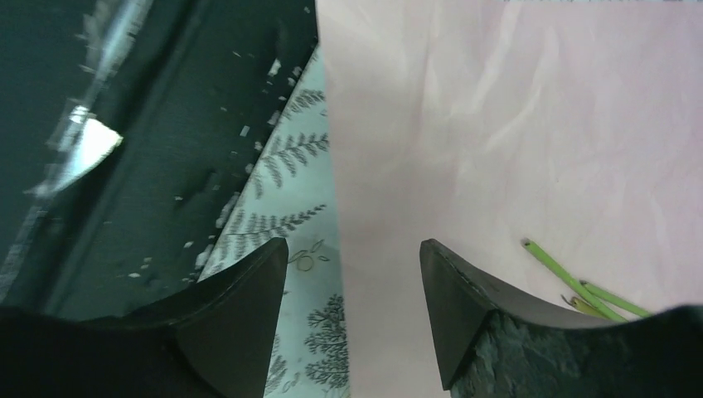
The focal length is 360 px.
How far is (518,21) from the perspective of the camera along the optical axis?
6.70 inches

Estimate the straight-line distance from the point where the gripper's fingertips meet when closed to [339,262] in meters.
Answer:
0.019

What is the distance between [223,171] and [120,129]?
3.9 centimetres

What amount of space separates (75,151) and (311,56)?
0.314 ft

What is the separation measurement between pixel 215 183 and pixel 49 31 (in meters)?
0.074

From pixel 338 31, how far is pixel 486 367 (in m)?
0.134

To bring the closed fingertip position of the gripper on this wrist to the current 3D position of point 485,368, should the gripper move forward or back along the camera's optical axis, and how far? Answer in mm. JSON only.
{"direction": "back", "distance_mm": 74}

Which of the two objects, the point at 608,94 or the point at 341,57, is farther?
the point at 608,94

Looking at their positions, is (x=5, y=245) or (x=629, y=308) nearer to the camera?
(x=5, y=245)

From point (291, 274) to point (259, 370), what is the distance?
54 mm

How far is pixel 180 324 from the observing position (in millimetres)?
63

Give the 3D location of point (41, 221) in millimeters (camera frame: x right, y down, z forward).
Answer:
(-115, 7, 130)

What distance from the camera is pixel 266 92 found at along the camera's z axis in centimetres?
14.5

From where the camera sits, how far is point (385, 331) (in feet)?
0.583

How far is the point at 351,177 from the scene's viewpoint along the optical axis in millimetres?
161

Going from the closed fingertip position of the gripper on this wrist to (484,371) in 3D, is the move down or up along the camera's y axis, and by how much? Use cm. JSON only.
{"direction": "down", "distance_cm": 1.7}

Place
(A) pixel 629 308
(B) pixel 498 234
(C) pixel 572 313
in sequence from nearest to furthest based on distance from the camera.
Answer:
1. (C) pixel 572 313
2. (B) pixel 498 234
3. (A) pixel 629 308

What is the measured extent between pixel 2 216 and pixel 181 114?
0.071m

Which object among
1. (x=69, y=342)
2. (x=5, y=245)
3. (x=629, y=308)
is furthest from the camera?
(x=629, y=308)

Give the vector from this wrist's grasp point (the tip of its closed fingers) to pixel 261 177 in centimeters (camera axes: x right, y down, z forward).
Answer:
(-3.8, -2.9, 0.1)

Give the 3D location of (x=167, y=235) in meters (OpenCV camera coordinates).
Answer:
(-0.075, 0.013, 0.144)

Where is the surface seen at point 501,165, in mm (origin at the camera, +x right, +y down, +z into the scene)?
(74, -19, 180)

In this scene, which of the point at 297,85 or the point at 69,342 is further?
the point at 297,85

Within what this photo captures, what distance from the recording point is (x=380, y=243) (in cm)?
17.0

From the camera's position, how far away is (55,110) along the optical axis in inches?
4.94

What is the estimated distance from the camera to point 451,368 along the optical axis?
0.103 meters

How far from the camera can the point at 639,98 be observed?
0.646 feet
